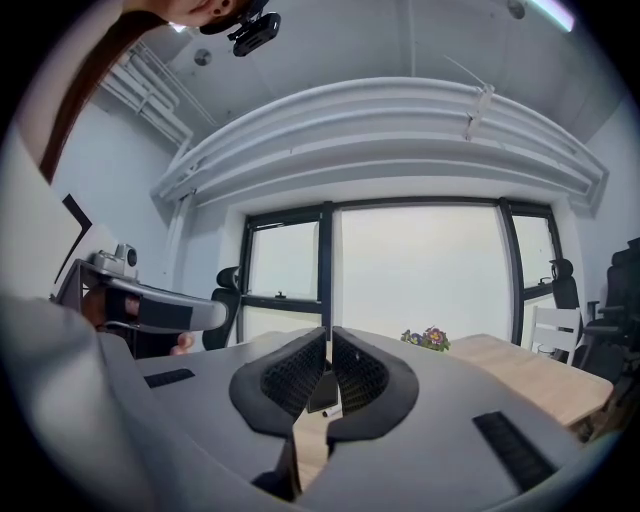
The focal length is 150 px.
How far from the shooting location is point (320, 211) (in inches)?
51.19

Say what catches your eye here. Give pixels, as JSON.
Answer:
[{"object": "pen holder", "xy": [324, 391]}, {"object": "marker", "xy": [332, 412]}]

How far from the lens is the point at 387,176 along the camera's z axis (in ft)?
2.994

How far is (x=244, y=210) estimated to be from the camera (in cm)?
138.9

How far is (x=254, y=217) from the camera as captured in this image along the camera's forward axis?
150.1 cm

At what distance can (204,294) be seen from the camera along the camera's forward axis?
1.169 metres

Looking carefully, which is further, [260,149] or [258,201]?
[258,201]

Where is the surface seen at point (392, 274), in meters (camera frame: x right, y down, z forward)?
(0.497, 0.148, 1.107)

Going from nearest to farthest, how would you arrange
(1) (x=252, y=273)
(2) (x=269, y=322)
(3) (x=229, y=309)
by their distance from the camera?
(3) (x=229, y=309) → (2) (x=269, y=322) → (1) (x=252, y=273)

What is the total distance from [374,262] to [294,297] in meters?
0.746

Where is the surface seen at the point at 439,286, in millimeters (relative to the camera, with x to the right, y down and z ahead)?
(851, 239, 988)

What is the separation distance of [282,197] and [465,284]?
64.87 inches

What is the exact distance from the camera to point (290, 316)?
48.48 inches

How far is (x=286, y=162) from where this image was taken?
3.576ft

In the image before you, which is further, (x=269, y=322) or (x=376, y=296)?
(x=269, y=322)

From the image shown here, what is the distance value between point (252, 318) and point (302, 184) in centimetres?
131.3

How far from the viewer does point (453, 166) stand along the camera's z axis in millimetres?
796

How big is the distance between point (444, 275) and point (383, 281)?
489 millimetres
